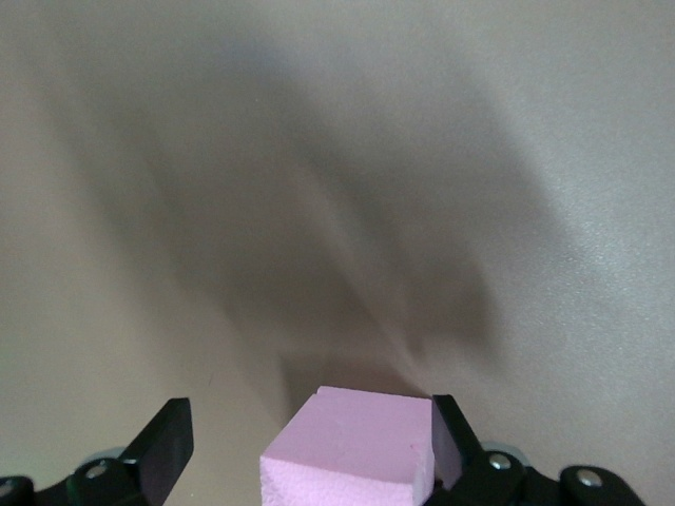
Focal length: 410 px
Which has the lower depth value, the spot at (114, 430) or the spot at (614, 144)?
The closer one is the spot at (614, 144).

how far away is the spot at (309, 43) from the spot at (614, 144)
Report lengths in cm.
It's about 13.8 centimetres.

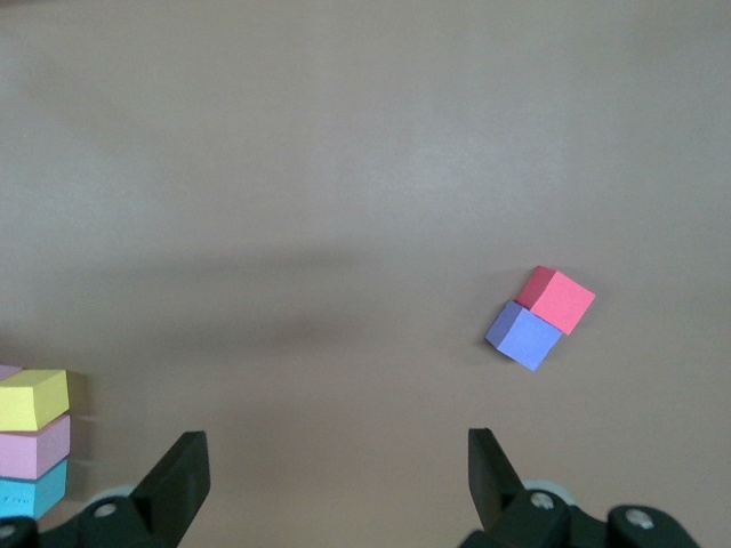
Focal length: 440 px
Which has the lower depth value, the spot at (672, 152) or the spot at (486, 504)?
The closer one is the spot at (486, 504).

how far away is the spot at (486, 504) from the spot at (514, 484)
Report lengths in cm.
It's about 2.8 centimetres.

